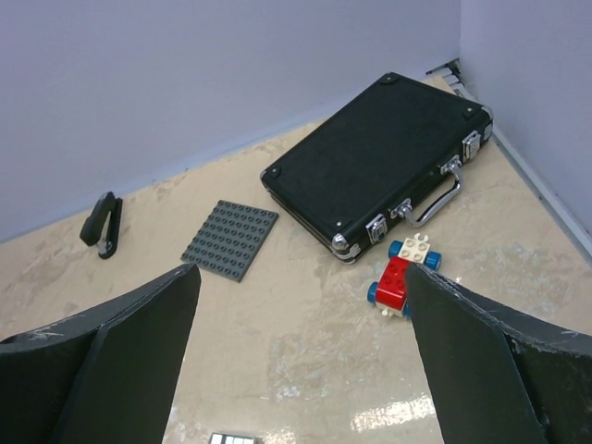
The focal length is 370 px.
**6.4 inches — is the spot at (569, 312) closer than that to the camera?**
Nope

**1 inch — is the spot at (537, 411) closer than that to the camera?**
Nope

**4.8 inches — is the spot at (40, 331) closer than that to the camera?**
Yep

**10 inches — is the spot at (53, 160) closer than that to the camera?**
Nope

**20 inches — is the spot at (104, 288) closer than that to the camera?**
Nope

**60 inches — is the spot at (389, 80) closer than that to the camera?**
Yep

